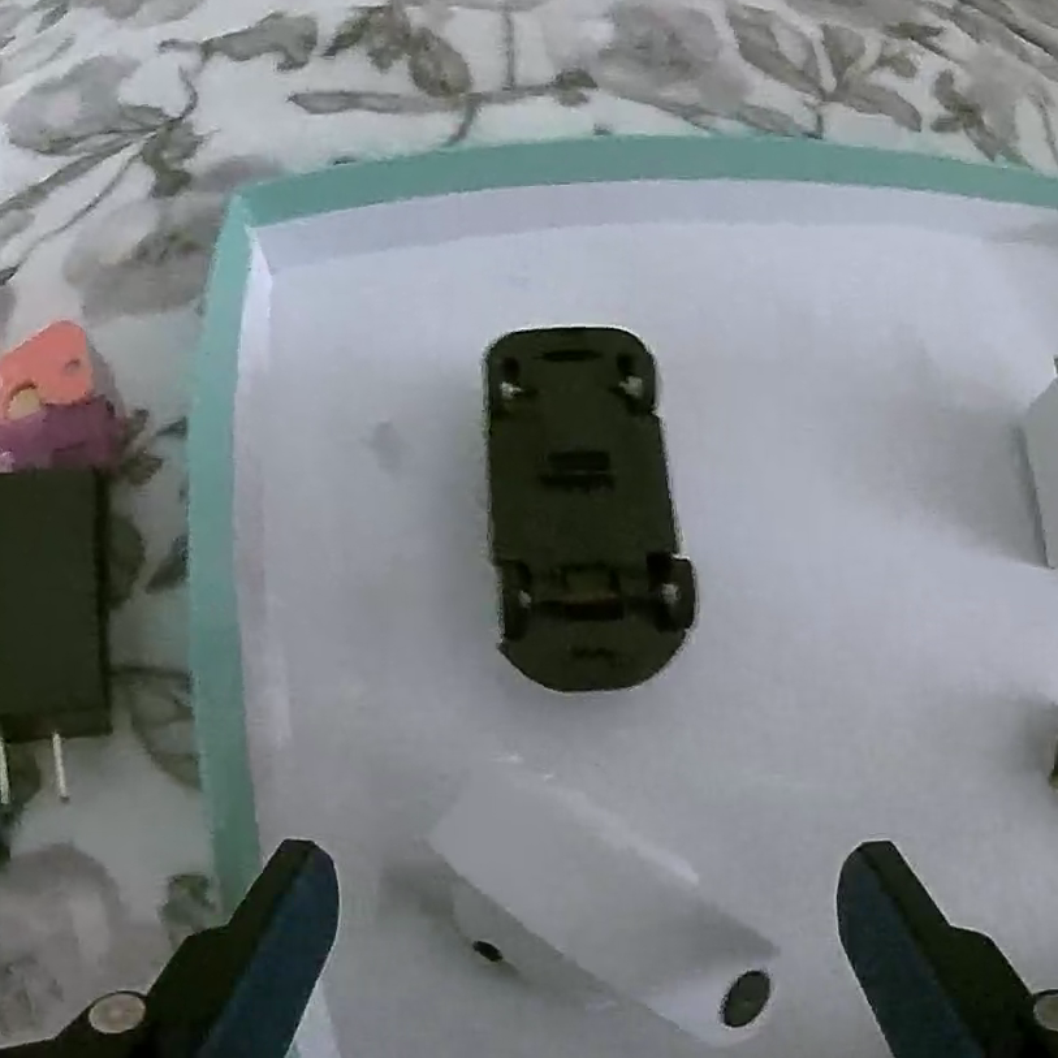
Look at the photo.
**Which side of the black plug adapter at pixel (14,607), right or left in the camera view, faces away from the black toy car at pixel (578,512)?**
Left.

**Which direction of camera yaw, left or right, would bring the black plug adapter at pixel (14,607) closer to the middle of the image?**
Left.

